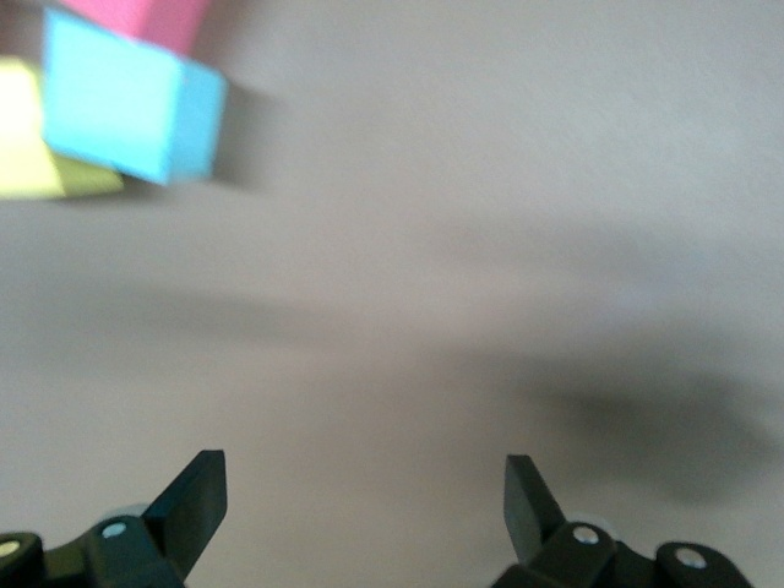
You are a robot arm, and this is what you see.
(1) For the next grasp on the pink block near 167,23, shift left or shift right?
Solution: Left.
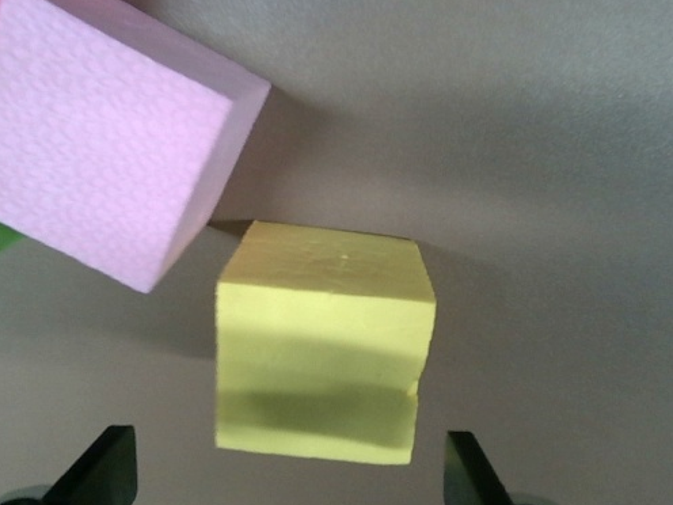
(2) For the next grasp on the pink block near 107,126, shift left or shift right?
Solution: Left.
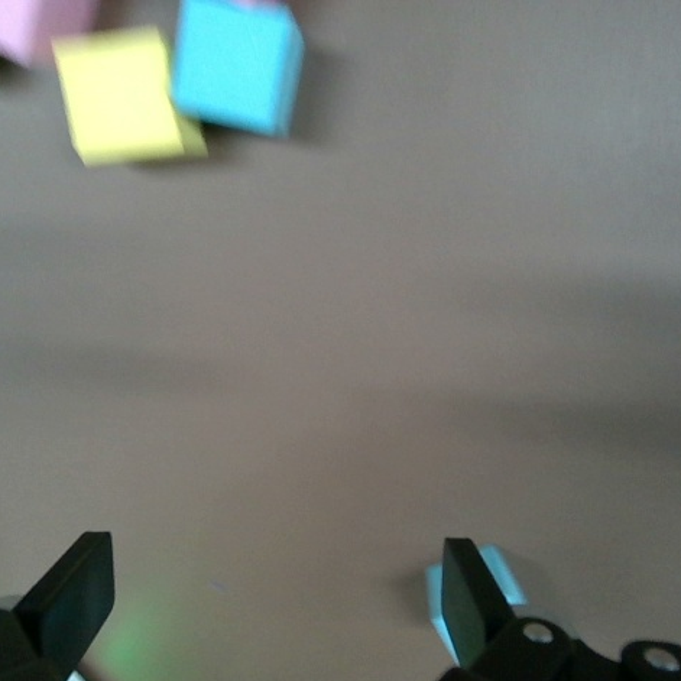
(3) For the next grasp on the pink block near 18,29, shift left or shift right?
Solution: Left.
